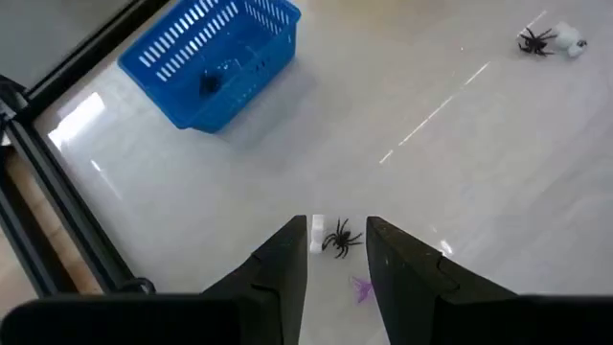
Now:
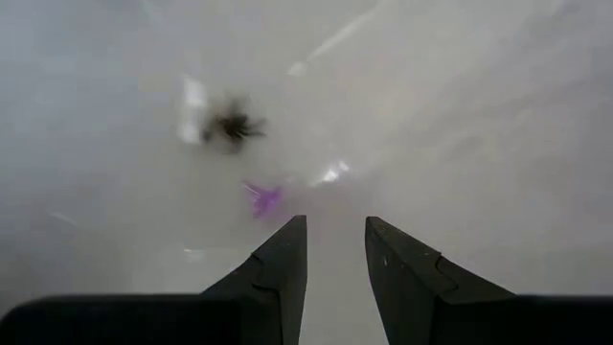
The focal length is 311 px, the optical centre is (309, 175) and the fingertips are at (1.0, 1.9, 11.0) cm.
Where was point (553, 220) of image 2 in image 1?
out of view
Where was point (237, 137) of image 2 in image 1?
[344, 246]
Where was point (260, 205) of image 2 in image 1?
[362, 292]
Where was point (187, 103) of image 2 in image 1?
[313, 228]
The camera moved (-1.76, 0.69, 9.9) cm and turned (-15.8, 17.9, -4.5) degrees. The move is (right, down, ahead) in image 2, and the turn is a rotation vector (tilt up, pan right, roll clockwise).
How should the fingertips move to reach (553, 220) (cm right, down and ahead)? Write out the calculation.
Same point in image 1: out of view, so can't triangulate
Depth ≈ 21.6 cm
Right of the camera ≈ 17.2 cm
Down from the camera ≈ 3.2 cm
Offset = (right, down, depth) - fingertips = (17.2, 3.2, 21.6) - (1.0, 1.9, 11.0) = (16.2, 1.3, 10.6) cm
Would closing now pinch that exact spot? no
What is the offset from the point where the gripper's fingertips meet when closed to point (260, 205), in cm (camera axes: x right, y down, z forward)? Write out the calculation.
Same point in image 1: (362, 292)
Lens distortion: small
Corrected for the turn = (362, 292) rotated by (15.8, -17.9, 4.5) degrees = (258, 200)
Shift in y = 200 - 205 = -5 px, too small to triangulate
Depth ≈ 18.6 cm
Right of the camera = (x - centre x) × depth / focal length = (260 - 309) × 18.6 / 311 = -2.9 cm
Down from the camera = (y - centre y) × depth / focal length = (205 - 175) × 18.6 / 311 = 1.8 cm
Offset = (right, down, depth) - fingertips = (-2.9, 1.8, 18.6) - (1.0, 1.9, 11.0) = (-3.9, -0.1, 7.6) cm
Would closing now pinch that exact spot? no
